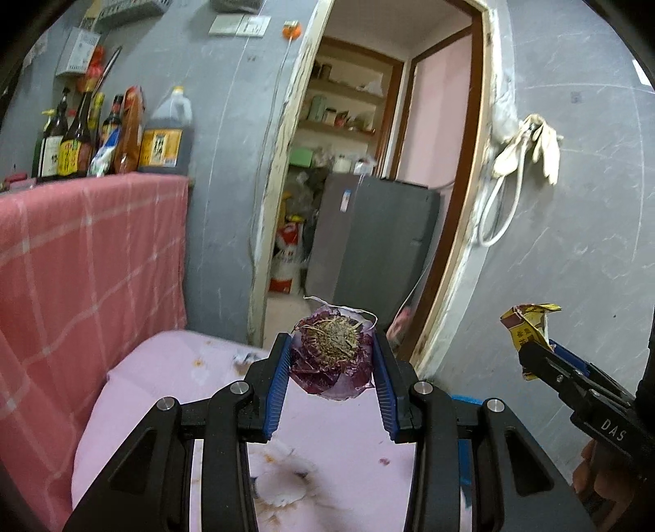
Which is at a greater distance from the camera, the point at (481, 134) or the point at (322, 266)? Probably the point at (322, 266).
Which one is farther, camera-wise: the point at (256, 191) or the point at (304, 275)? Probably the point at (304, 275).
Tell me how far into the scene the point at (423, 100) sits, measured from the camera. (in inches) Maybe 54.2 inches.
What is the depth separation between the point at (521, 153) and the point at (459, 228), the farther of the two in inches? 11.2 inches behind.
